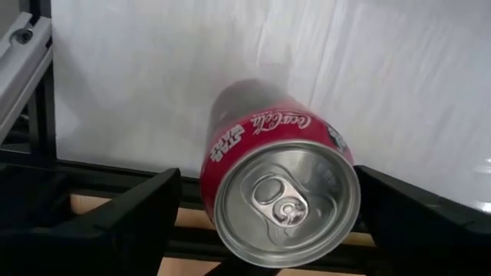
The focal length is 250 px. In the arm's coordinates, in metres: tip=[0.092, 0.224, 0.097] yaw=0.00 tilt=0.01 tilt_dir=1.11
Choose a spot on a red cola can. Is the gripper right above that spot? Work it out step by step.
Red cola can: at (284, 192)
Going straight down, the gripper lands at: (269, 178)
Gap right in the picture ≈ 0.003 m
Gap up in the picture ≈ 0.005 m, ignoring height (the point only appears below the landing spot because of the viewpoint)
Picture right, in the arm's axes = (cos(yaw), sin(yaw)) = (cos(0.00), sin(0.00)) = (1.000, 0.000)
Picture up, in the arm's axes = (-sin(yaw), cos(yaw)) = (0.000, 1.000)
Move = gap right · picture right + gap up · picture up = 0.003 · (1.000, 0.000) + 0.005 · (0.000, 1.000) = (0.003, 0.005) m
New position = tip + move = (0.092, 0.224) + (0.003, 0.005) = (0.095, 0.229) m
Distance to move = √(0.003² + 0.005²) = 0.006 m
Lined up (within 0.02 m)? 0.006 < 0.02, so yes
